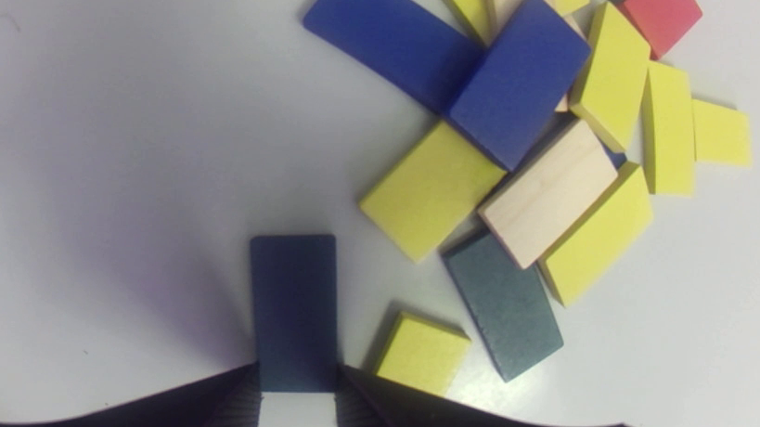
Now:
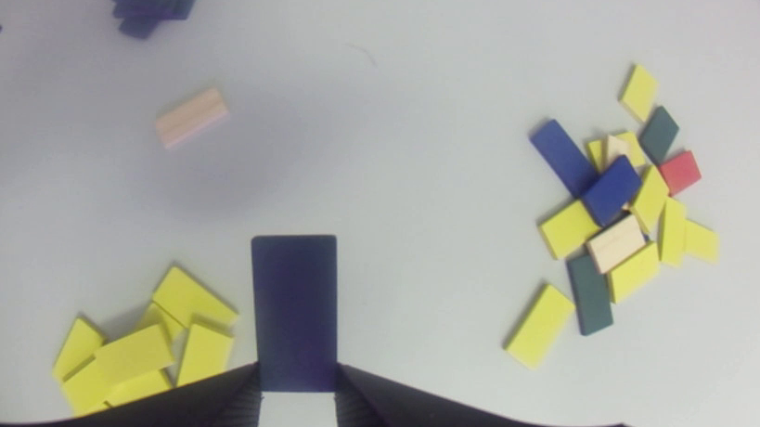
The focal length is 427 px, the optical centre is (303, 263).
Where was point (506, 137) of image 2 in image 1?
[250, 38]
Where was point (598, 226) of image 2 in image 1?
[499, 169]
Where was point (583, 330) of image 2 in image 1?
[502, 375]
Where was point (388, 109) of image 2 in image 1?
[43, 90]
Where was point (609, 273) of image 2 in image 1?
[542, 261]
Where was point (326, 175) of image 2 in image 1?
[0, 236]
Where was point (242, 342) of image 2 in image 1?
out of view
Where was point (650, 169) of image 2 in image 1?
[602, 12]
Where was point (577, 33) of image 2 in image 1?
out of view
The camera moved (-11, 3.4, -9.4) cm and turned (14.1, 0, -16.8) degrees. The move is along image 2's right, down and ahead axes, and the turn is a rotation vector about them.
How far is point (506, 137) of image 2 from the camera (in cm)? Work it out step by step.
Match in image 1: (250, 38)
Lens distortion: too large to triangulate
Depth by eye ≈ 20.5 cm
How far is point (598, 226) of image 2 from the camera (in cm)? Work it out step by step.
Match in image 1: (499, 169)
Lens distortion: too large to triangulate
Depth by eye ≈ 19.1 cm
